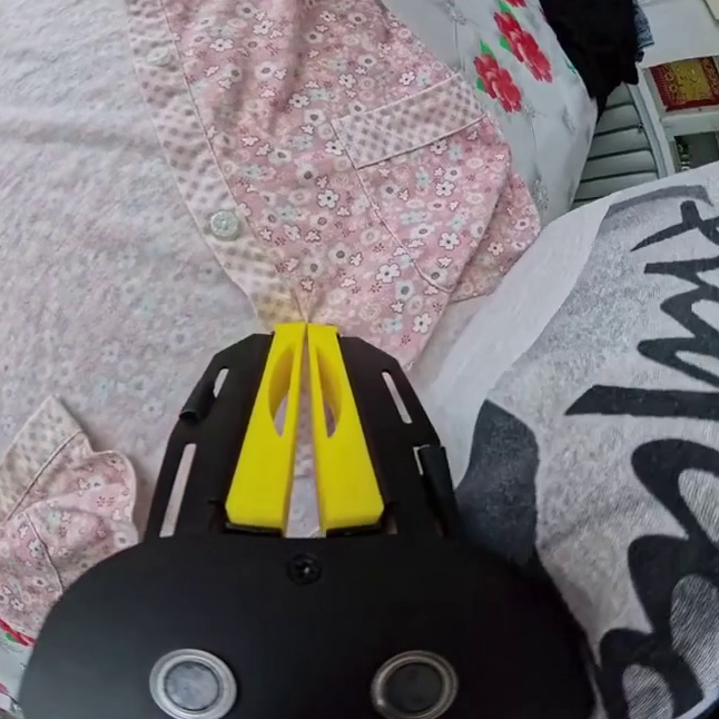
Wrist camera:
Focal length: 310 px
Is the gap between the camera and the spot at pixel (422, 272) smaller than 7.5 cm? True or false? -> false
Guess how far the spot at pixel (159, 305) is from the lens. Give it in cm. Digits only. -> 12.8
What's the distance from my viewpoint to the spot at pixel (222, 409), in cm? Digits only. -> 7.9
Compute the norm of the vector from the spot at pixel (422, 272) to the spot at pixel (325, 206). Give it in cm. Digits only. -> 6.8
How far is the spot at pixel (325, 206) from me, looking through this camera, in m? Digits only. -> 0.156
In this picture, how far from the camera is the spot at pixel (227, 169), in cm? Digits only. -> 12.7
